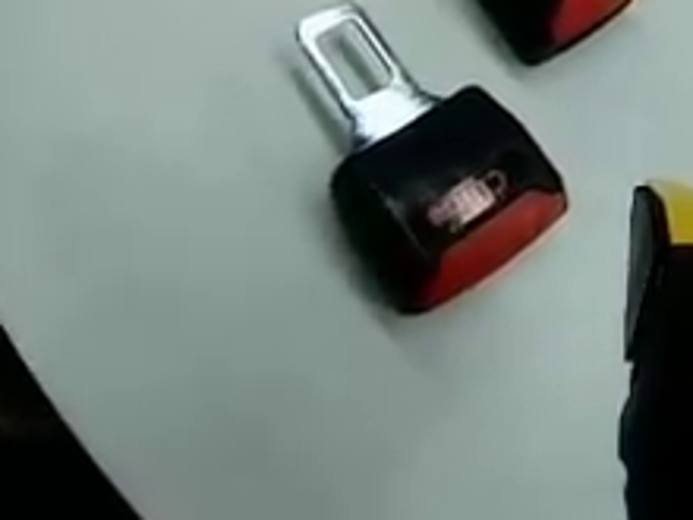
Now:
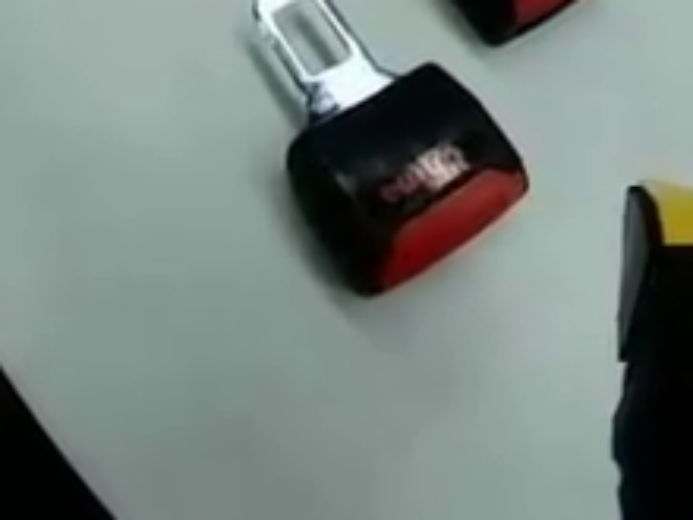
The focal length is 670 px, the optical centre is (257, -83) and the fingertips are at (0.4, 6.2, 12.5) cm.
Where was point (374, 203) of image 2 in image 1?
[421, 225]
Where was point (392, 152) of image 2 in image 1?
[436, 176]
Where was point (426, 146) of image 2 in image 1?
[471, 170]
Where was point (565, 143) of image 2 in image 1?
[599, 160]
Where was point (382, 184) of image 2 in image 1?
[429, 207]
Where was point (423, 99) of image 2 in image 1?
[466, 122]
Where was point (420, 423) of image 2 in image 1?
[455, 437]
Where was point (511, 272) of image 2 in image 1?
[549, 288]
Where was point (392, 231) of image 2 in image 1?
[438, 253]
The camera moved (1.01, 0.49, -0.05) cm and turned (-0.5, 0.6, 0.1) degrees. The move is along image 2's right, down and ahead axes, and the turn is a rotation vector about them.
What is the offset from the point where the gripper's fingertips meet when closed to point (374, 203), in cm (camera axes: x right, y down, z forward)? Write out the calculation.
Same point in image 1: (421, 225)
Lens distortion: too large to triangulate
Depth ≈ 15.0 cm
Right of the camera ≈ 2.8 cm
Down from the camera ≈ 6.9 cm
From the fingertips = (right, down, depth) − fingertips = (2.8, 6.9, 15.0) − (0.4, 6.2, 12.5) = (2.4, 0.7, 2.5) cm
Between the fingers? no
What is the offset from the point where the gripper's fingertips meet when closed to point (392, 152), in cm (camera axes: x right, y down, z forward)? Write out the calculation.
Same point in image 1: (436, 176)
Lens distortion: too large to triangulate
Depth ≈ 15.9 cm
Right of the camera ≈ 3.4 cm
Down from the camera ≈ 5.9 cm
From the fingertips = (right, down, depth) − fingertips = (3.4, 5.9, 15.9) − (0.4, 6.2, 12.5) = (3.0, -0.3, 3.4) cm
Between the fingers? no
